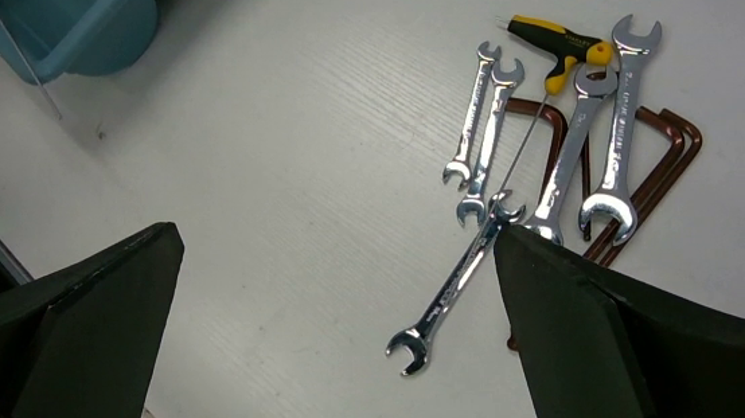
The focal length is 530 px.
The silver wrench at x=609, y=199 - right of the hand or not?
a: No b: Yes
b
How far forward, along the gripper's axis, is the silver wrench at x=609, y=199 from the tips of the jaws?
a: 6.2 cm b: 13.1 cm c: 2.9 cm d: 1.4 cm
b
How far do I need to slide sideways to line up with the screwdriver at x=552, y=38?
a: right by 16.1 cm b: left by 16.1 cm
a
